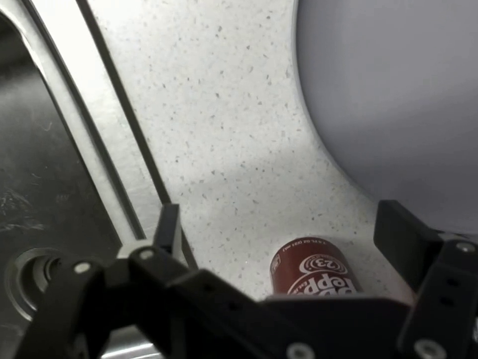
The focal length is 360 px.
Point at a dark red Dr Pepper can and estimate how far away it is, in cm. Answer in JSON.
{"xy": [311, 270], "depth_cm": 22.2}
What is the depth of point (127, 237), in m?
0.281
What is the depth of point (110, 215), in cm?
27.8
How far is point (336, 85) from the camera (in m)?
0.231
